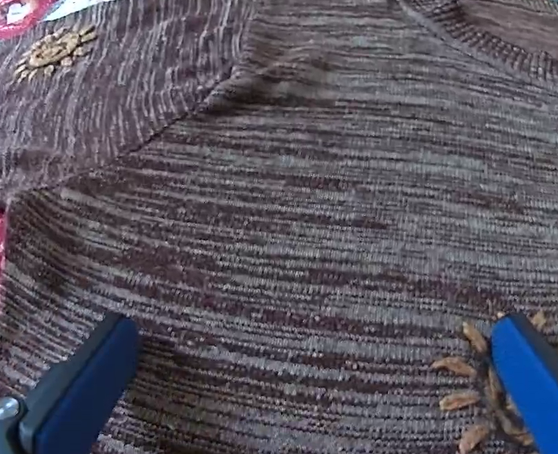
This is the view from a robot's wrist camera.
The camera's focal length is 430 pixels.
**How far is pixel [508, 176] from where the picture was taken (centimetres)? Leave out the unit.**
13.3

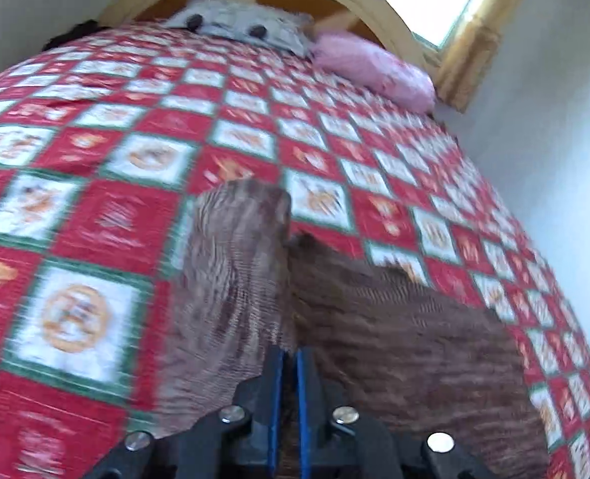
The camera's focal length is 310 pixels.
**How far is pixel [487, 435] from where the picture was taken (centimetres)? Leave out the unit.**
17.7

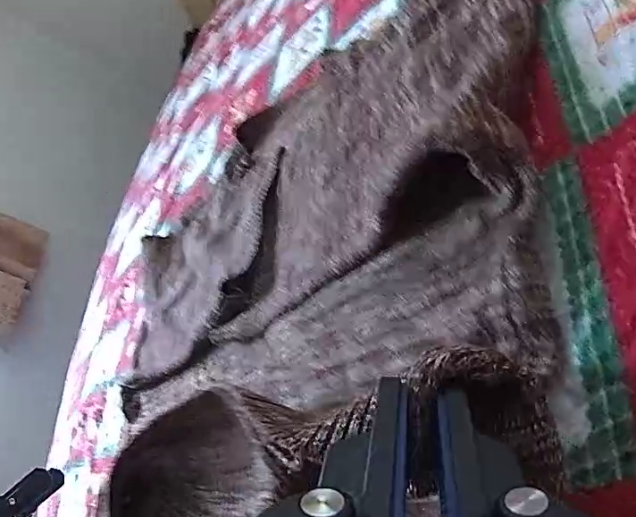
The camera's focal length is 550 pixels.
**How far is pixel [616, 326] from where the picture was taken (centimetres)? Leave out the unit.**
11.8

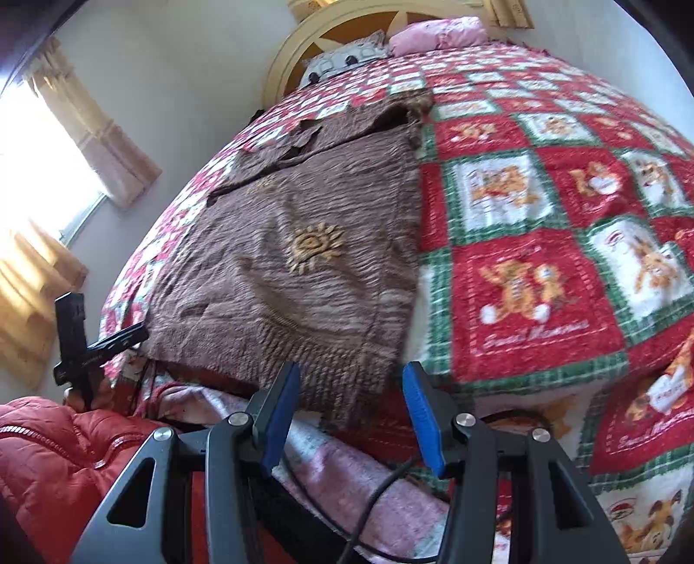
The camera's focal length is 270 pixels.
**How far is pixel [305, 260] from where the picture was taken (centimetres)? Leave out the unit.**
21.1

